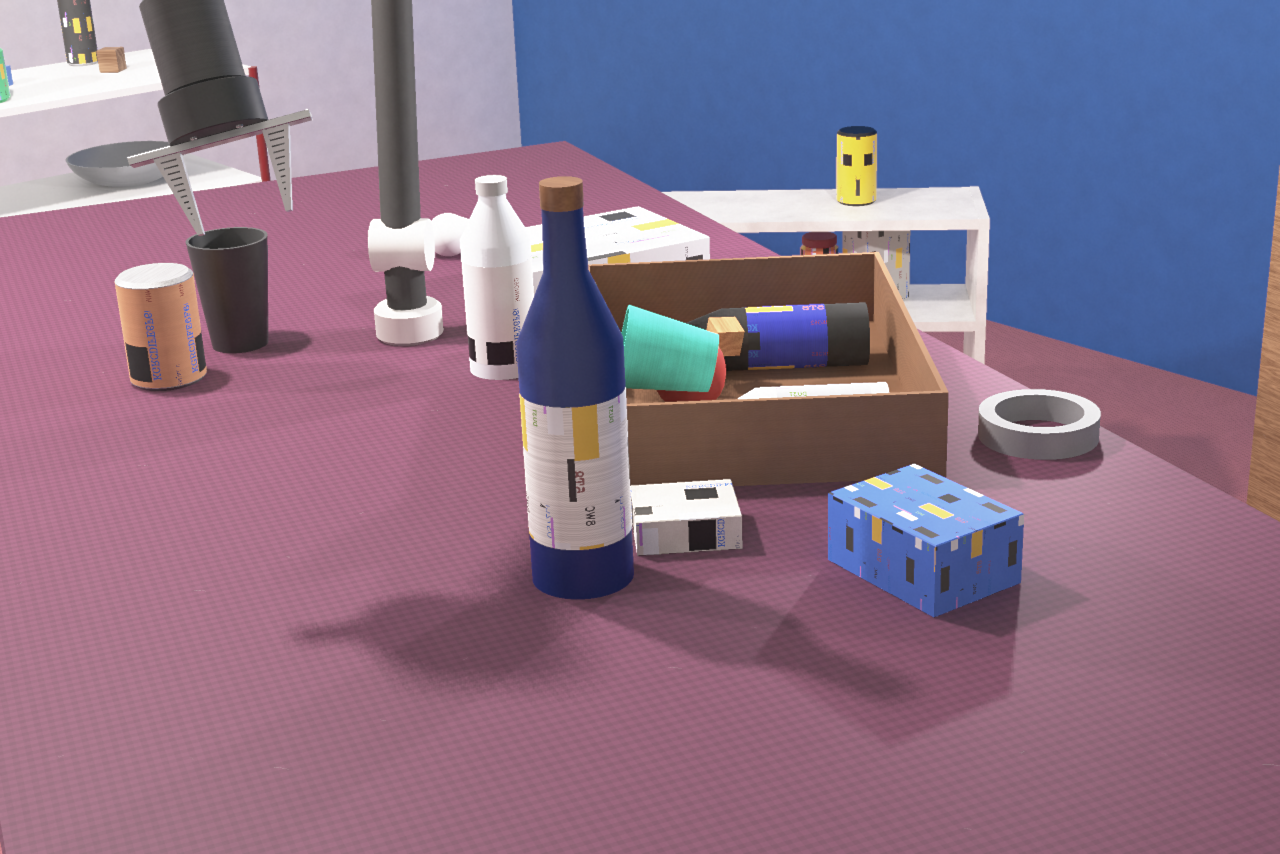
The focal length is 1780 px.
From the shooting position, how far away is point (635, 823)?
3.379ft

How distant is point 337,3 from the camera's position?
5355 mm

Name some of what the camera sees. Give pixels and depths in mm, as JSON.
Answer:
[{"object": "bottle", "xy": [798, 336], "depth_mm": 1675}]

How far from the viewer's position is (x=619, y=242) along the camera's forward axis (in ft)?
6.33

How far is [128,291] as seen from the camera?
1691 millimetres

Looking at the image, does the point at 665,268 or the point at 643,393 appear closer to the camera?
the point at 643,393

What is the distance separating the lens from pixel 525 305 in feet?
5.60

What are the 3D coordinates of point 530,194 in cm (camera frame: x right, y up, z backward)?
(-14.7, 31.1, -237.6)

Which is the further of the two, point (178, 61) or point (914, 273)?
point (914, 273)

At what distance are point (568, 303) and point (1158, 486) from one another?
53.1 cm

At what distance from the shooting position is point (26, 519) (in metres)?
1.46

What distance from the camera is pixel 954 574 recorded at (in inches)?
48.93

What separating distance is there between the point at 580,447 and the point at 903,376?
0.49 meters

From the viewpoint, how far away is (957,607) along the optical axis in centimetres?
125.5

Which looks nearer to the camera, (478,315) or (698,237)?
(478,315)

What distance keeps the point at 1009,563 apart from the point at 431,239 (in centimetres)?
78.7

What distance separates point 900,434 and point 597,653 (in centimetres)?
36.9

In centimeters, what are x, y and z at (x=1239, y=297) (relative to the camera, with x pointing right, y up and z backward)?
(133.7, 28.9, -396.1)
